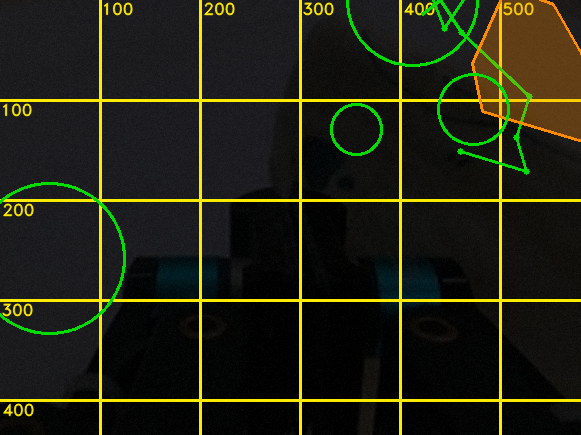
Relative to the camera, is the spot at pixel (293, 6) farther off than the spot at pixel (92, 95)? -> Yes
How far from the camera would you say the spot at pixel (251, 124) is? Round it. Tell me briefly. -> Somewhere near 26 cm.
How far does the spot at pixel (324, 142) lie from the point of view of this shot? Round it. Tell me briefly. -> 15 cm from the camera.
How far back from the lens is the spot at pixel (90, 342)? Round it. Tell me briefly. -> About 16 cm from the camera.
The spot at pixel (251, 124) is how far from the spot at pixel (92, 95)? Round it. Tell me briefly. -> About 7 cm apart.
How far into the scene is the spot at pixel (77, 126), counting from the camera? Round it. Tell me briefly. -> Roughly 23 cm.
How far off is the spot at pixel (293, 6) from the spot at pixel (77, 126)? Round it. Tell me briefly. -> Just about 18 cm.
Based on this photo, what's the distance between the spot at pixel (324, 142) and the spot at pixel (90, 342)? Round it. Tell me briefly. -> About 9 cm apart.
